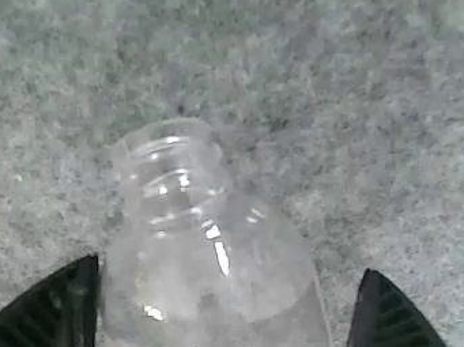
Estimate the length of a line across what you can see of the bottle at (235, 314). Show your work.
Actual size ≈ 4.9 cm
Opposite edges: (108, 345), (318, 294)
Apparent size = √((318 - 108)² + (345 - 294)²) = 216 px
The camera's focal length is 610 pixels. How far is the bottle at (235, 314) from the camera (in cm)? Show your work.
Depth = focal length · actual size / apparent size = 610 · 4.9 / 216 = 13.8 cm
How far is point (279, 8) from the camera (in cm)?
11.7
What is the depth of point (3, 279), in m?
0.142
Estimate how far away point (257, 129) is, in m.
0.127
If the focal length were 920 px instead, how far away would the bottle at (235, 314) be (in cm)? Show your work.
Depth = focal length · actual size / apparent size = 920 · 4.9 / 216 = 20.9 cm
